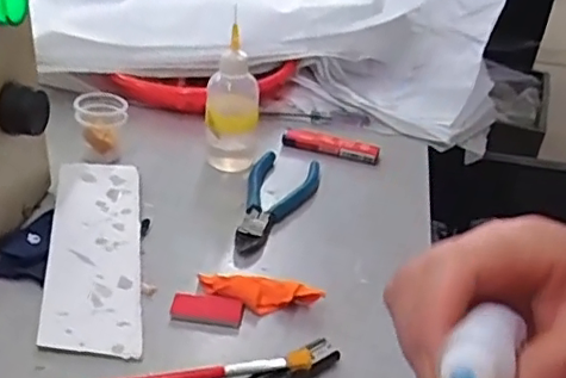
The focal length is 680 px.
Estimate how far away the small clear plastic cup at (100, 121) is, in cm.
51.9
